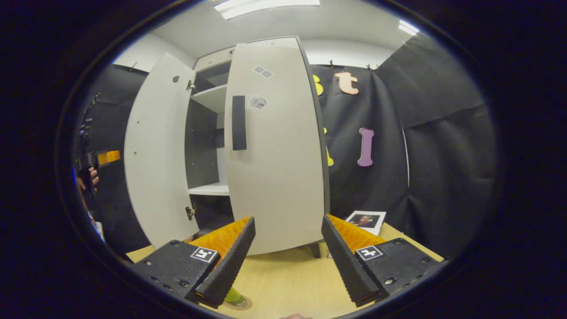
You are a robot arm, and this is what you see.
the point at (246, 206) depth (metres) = 0.33
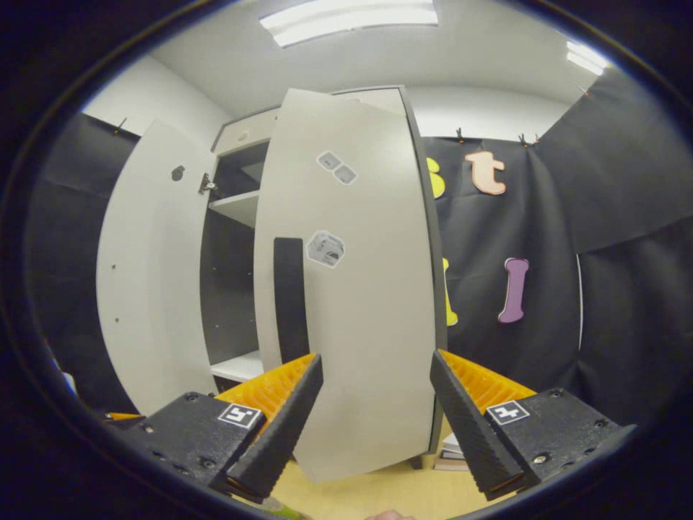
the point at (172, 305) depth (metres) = 0.37
